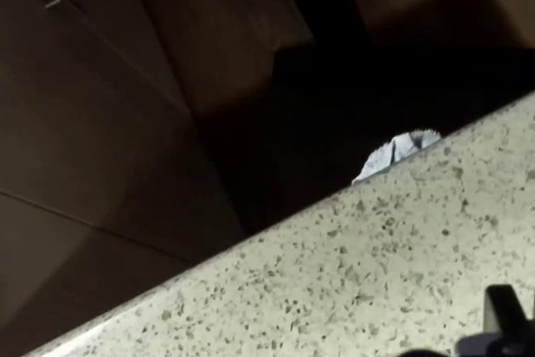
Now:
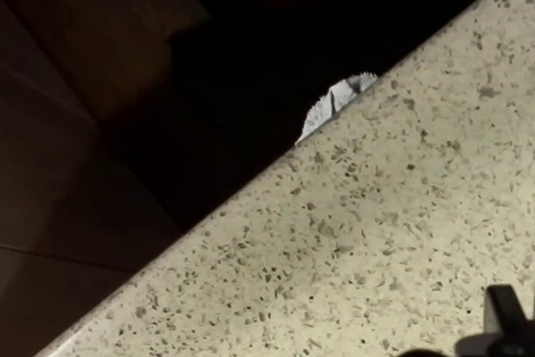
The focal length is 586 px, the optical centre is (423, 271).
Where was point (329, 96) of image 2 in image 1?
[391, 145]
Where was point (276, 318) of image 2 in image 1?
[286, 349]
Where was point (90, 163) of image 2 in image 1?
[177, 153]
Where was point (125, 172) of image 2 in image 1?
[207, 166]
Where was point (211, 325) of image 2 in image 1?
[226, 342]
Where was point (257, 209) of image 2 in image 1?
[293, 242]
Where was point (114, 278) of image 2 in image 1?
[167, 269]
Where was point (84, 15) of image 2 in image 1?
[206, 17]
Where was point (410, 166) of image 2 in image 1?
[445, 232]
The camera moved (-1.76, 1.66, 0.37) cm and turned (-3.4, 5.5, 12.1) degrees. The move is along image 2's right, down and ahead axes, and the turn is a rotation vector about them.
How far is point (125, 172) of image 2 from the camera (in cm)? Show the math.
In image 1: (207, 166)
Lens distortion: small
With the camera's turn undone = (207, 166) rotated by (3.4, -5.5, -12.1) degrees = (116, 181)
Shift in x = 116 − 125 = -9 px, too small to triangulate
Depth ≈ 110.8 cm
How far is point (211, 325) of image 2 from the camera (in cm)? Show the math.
In image 1: (226, 342)
Lens distortion: small
With the camera's turn undone = (226, 342) rotated by (3.4, -5.5, -12.1) degrees = (180, 356)
Shift in x = 180 − 211 = -31 px
Pixels from centre = 180 − 423 = -243 px
Depth = (focal length × move right − pixels from centre × move ahead) ÷ shift = (586 × (-1.76) − (-243) × 0.37) ÷ (-31) = (-1031.36 − (-89.91)) ÷ (-31) = -941.45 ÷ (-31) = 30.4 cm
